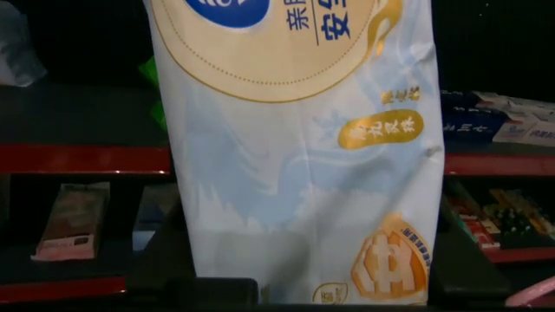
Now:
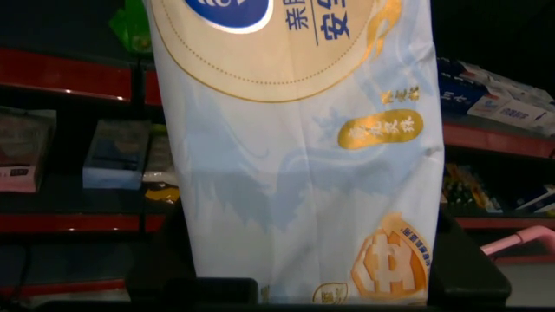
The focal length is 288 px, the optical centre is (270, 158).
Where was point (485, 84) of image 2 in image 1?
[504, 110]
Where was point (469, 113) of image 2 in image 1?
[495, 140]
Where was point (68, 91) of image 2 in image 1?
[117, 172]
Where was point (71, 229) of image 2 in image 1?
[122, 290]
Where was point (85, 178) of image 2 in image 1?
[134, 242]
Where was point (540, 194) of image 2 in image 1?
out of view
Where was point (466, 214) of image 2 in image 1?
[526, 244]
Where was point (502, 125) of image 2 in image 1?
[535, 147]
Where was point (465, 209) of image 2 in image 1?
[523, 238]
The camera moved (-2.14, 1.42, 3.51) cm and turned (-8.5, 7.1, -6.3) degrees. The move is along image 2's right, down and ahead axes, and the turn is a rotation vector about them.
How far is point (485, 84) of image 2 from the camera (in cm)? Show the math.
Match in image 1: (504, 110)
Lens distortion: small
With the camera's turn undone = (504, 110) rotated by (8.5, -7.1, 6.3) degrees = (461, 94)
Shift in x = 461 − 485 = -24 px
Pixels from centre = 461 − 270 = 191 px
Depth = (focal length × move right − pixels from centre × move ahead) / shift = (288 × (-2.14) − 191 × 3.51) / (-24) = (-616.32 − 670.41) / (-24) = -1286.73 / (-24) = 53.6 cm
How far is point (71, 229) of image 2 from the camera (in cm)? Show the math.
Match in image 1: (122, 290)
Lens distortion: small
With the camera's turn undone = (122, 290) rotated by (8.5, -7.1, 6.3) degrees = (71, 230)
Shift in y = 230 − 229 = 1 px, too small to triangulate
Depth ≈ 63.2 cm
